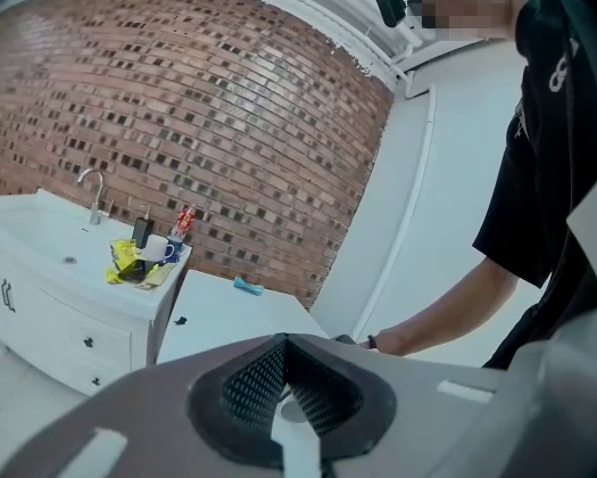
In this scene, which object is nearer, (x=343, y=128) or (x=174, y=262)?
(x=174, y=262)

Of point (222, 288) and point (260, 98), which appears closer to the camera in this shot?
point (222, 288)

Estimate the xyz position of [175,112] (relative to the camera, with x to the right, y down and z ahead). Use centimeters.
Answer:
(-57.6, -62.9, 61.3)

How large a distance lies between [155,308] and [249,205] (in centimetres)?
64.4

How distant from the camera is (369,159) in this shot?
3.654ft

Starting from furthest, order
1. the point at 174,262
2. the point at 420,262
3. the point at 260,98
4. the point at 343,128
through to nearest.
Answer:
the point at 343,128 > the point at 260,98 > the point at 420,262 > the point at 174,262

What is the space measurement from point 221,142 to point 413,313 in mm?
1158

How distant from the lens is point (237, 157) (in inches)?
30.99

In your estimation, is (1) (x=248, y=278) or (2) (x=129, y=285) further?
(1) (x=248, y=278)

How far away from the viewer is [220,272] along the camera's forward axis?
85.6cm

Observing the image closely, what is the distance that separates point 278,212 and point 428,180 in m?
0.801

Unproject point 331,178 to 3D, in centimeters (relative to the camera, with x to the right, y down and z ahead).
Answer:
(20.2, -37.2, 102.2)

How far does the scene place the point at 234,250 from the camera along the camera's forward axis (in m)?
0.871

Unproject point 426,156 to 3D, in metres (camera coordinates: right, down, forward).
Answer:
(0.691, -0.449, 0.774)

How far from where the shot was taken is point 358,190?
3.680 feet

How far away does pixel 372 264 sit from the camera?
88.4cm

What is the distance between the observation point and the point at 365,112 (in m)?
1.036

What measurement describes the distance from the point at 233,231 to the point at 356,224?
2.468 feet

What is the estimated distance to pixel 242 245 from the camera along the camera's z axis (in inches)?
34.75

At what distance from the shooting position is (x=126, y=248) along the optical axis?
45.1cm

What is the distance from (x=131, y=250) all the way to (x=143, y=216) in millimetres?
266

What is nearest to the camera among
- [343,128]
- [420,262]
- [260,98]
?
[420,262]

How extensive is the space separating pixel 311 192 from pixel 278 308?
0.659 meters
